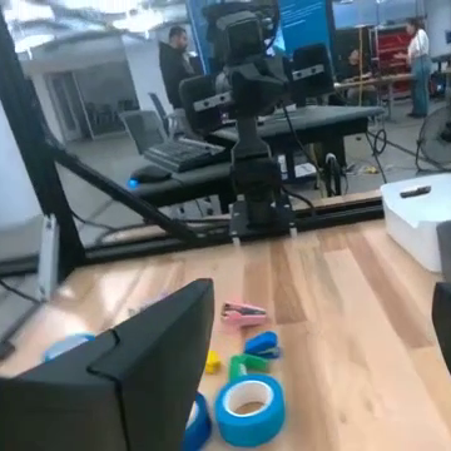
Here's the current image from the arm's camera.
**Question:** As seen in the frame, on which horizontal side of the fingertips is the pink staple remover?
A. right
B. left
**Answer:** B

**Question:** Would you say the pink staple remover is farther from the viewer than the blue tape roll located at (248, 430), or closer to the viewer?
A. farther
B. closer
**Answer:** A

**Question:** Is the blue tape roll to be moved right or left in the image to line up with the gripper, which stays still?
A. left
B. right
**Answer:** B

